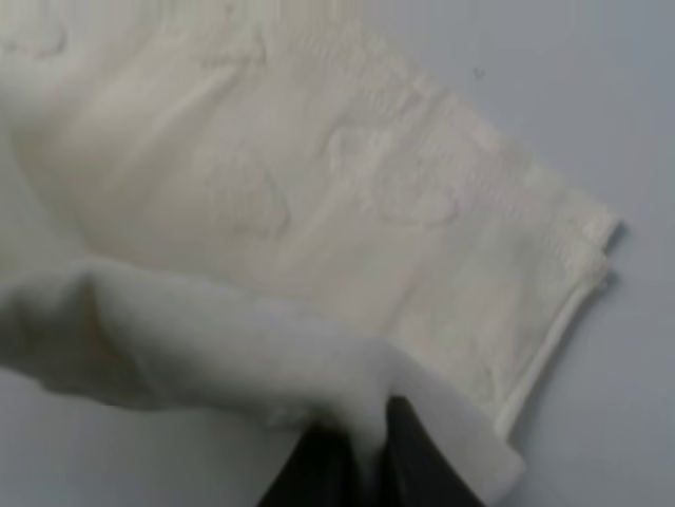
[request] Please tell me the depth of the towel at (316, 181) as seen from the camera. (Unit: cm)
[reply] 24.7 centimeters
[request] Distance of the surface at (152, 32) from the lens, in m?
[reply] 0.253 meters
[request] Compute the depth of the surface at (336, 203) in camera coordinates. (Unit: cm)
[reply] 24.6 centimeters
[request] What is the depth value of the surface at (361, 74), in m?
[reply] 0.257 meters
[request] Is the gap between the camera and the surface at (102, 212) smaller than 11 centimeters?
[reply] No
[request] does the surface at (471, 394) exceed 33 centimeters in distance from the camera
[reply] No
